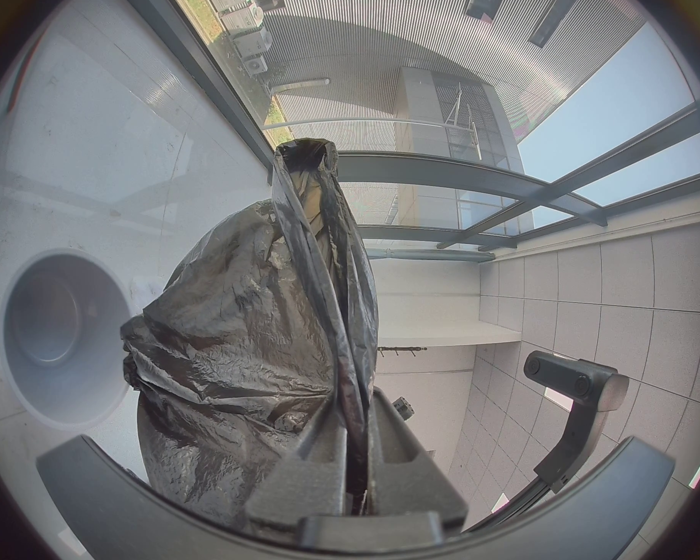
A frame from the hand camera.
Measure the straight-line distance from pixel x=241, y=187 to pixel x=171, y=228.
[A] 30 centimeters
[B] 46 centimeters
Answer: B
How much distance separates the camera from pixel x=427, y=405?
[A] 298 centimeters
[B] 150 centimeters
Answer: A
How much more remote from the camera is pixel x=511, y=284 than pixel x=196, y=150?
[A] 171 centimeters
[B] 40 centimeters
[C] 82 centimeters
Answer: A
